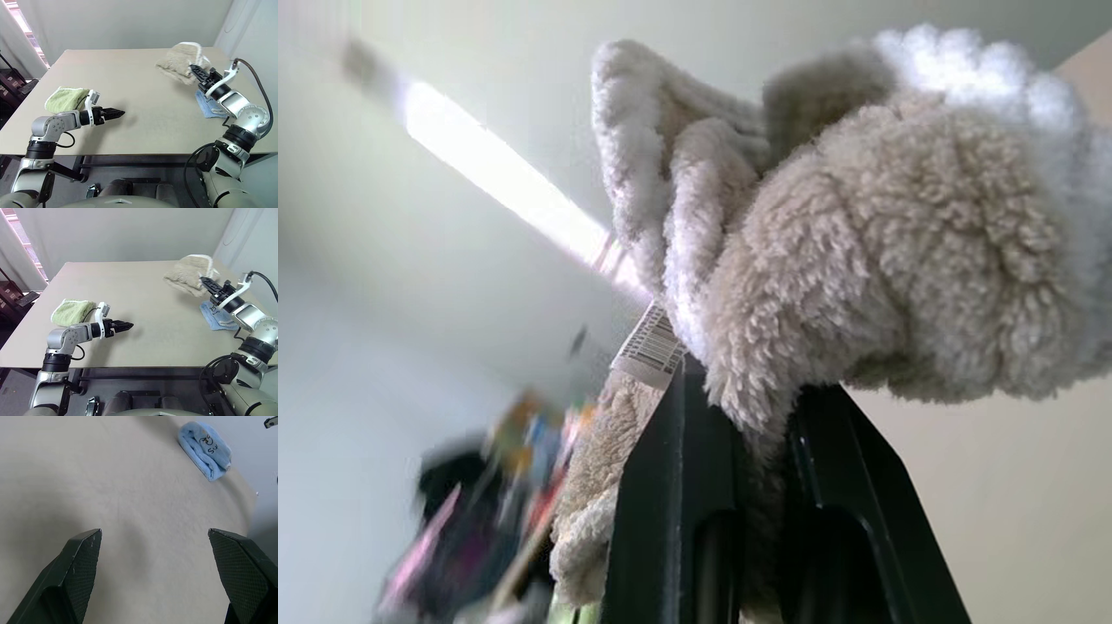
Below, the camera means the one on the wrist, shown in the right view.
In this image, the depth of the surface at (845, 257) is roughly 62mm.
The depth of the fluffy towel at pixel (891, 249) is 61mm.
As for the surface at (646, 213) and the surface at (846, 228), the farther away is the surface at (646, 213).
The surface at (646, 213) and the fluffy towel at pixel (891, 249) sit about 42mm from each other.
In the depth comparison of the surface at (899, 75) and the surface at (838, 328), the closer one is the surface at (838, 328).
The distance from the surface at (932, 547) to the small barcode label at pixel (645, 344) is 61mm.
